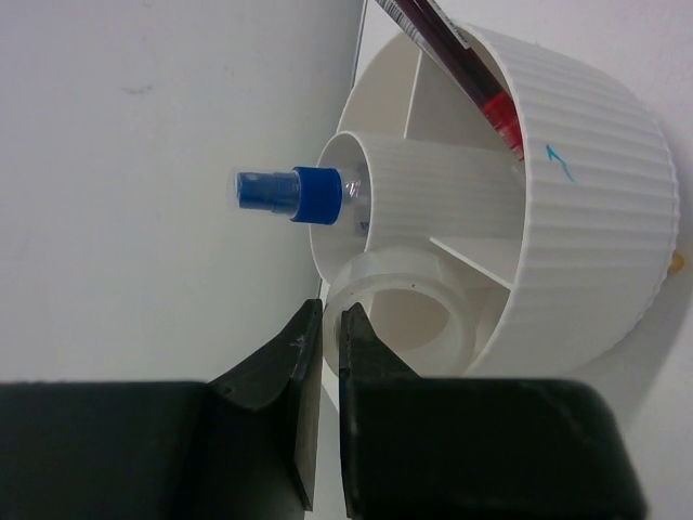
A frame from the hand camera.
Quick check: how far is pixel (x=14, y=321) from the white bowl at (x=590, y=163)?
A: 221.3 cm
B: 110.6 cm
C: 55.3 cm
D: 442.9 cm
C
the depth at the white bowl at (x=590, y=163)?
A: 11.9 cm
B: 21.7 cm
A
which is nearer, pixel (x=14, y=321) or pixel (x=552, y=221)
A: pixel (x=14, y=321)
B: pixel (x=552, y=221)
B
depth from camera for pixel (x=437, y=270)
A: 14.7 cm
B: 64.1 cm
C: 30.7 cm
D: 134.0 cm
A
How far away does pixel (x=371, y=103) sit from the point where this was shot?
A: 9.6 cm
B: 20.4 cm
B
In three-dimensional space, how far apart are pixel (x=209, y=112) and pixel (x=666, y=34)?
A: 12.9 cm
B: 18.7 cm
C: 39.3 cm
D: 27.1 cm
C
Camera distance of pixel (x=209, y=112)?
A: 44.0 cm
B: 82.9 cm
A
What's the range from the camera to pixel (x=666, y=34)?
A: 75.3 cm
B: 16.3 cm
C: 35.1 cm
D: 161.8 cm
B
